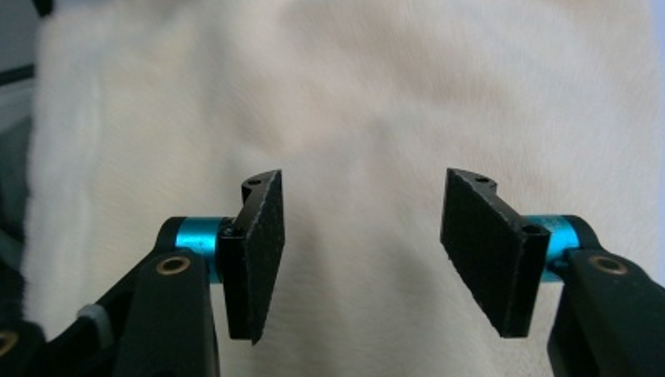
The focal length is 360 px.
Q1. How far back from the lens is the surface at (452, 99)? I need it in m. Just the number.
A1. 0.209

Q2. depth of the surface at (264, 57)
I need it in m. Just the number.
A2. 0.232

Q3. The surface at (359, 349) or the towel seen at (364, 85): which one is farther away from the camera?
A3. towel seen at (364, 85)

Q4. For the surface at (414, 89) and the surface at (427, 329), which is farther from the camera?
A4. surface at (414, 89)

